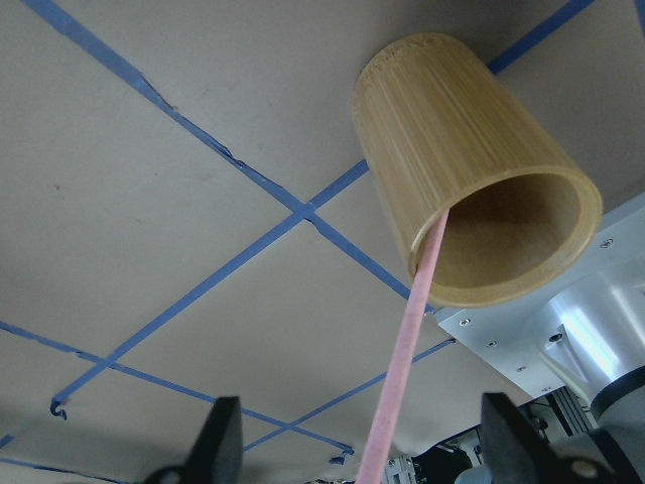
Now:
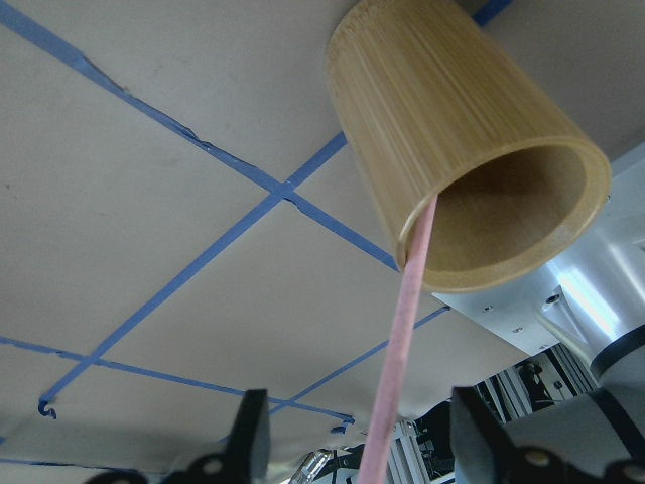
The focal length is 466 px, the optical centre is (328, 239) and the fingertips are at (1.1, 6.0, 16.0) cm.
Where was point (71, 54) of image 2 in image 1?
[131, 74]
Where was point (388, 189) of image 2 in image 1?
[404, 205]
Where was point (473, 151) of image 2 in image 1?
[479, 174]
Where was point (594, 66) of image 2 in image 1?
[597, 117]
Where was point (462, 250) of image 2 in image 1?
[467, 270]
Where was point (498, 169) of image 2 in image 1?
[503, 199]
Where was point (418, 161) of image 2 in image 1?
[431, 181]
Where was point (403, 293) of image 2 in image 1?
[412, 299]
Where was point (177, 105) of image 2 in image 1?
[218, 125]
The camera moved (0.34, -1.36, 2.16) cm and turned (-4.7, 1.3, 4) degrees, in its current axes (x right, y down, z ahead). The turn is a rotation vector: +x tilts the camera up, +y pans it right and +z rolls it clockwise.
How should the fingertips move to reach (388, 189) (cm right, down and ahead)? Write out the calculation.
Match in image 1: (404, 205)
Lens distortion: small
Corrected for the turn = (404, 205) rotated by (4.7, -1.3, -4) degrees = (390, 162)
Shift in y = 162 - 189 = -27 px
Pixels from centre = 162 - 239 = -77 px
Depth = (focal length × move down - pixels from centre × move ahead) / shift = (466 × (-1.36) - (-77) × 2.16) / (-27) = (-633.76 - (-166.32)) / (-27) = -467.44 / (-27) = 17.3 cm
Right of the camera = (x - centre x) × depth / focal length = (388 - 328) × 17.3 / 466 = 2.2 cm
Down from the camera = (y - centre y) × depth / focal length = (189 - 239) × 17.3 / 466 = -1.9 cm
From the fingertips = (right, down, depth) - fingertips = (2.2, -1.9, 17.3) - (1.1, 6.0, 16.0) = (1.1, -7.9, 1.3) cm
Would closing now pinch that exact spot? no
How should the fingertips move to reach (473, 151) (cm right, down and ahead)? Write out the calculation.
Match in image 1: (479, 174)
Lens distortion: small
Corrected for the turn = (479, 174) rotated by (4.7, -1.3, -4) degrees = (463, 125)
Shift in y = 125 - 151 = -26 px
Pixels from centre = 125 - 239 = -114 px
Depth = (focal length × move down - pixels from centre × move ahead) / shift = (466 × (-1.36) - (-114) × 2.16) / (-26) = (-633.76 - (-246.24)) / (-26) = -387.52 / (-26) = 14.9 cm
Right of the camera = (x - centre x) × depth / focal length = (473 - 328) × 14.9 / 466 = 4.6 cm
Down from the camera = (y - centre y) × depth / focal length = (151 - 239) × 14.9 / 466 = -2.8 cm
From the fingertips = (right, down, depth) - fingertips = (4.6, -2.8, 14.9) - (1.1, 6.0, 16.0) = (3.5, -8.8, -1.1) cm
Would closing now pinch that exact spot? no
